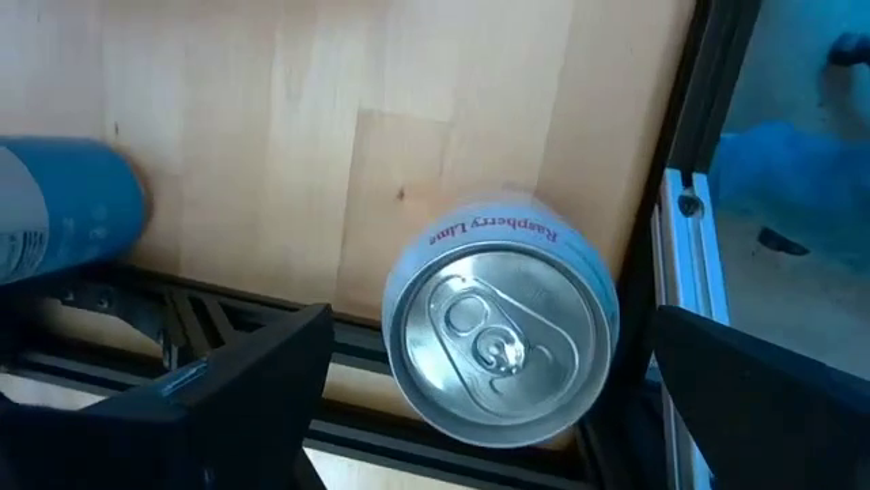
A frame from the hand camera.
Prompt: How far laterally do the gripper fingers have to travel to be aligned with the silver-blue can at (499, 312)? (in meters)
Response: My estimate is 0.005 m right.

Prompt: In the tool frame, what's the up-or-down component of the offset to the silver-blue can at (499, 312) from the tool axis? (in meters)
Response: Move 0.002 m up.

